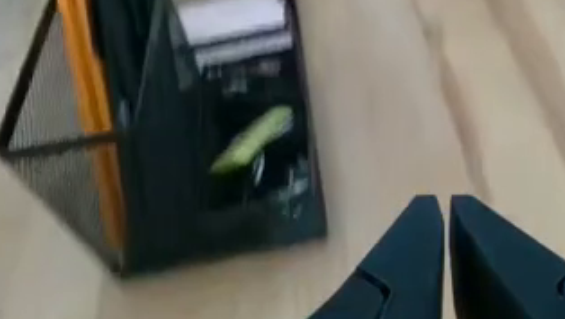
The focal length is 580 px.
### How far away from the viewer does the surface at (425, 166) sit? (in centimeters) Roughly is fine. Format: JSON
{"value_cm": 30}

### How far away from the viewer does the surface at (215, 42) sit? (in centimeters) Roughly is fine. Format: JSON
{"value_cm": 37}

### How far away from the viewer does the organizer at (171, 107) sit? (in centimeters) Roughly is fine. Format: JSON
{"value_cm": 28}

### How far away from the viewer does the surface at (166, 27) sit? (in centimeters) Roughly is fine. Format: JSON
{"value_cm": 28}

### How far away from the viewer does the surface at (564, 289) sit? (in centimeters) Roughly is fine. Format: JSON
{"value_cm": 6}

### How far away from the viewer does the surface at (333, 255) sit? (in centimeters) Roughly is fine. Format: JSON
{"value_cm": 28}

